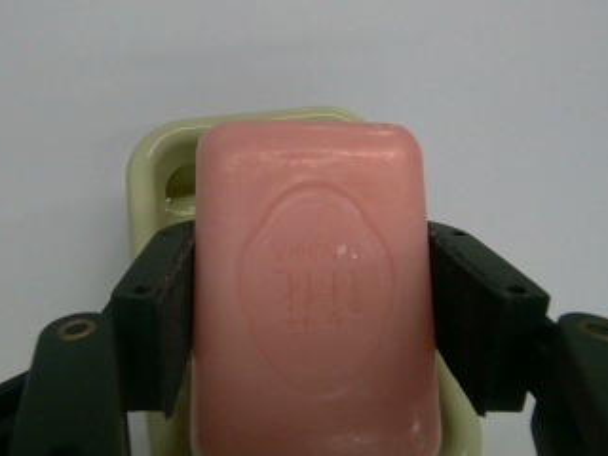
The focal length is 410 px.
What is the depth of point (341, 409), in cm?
7.7
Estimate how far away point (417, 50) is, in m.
0.20
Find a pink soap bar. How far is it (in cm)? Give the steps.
Position in the image: (316, 384)
Edges: (196, 288), (430, 288)
Apparent size = 430 − 196 = 234 px
Physical size ≈ 4.7 cm
Distance = focal length × physical size ÷ apparent size = 410 × 4.7 ÷ 234 = 8.2 cm
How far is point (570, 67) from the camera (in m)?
0.20
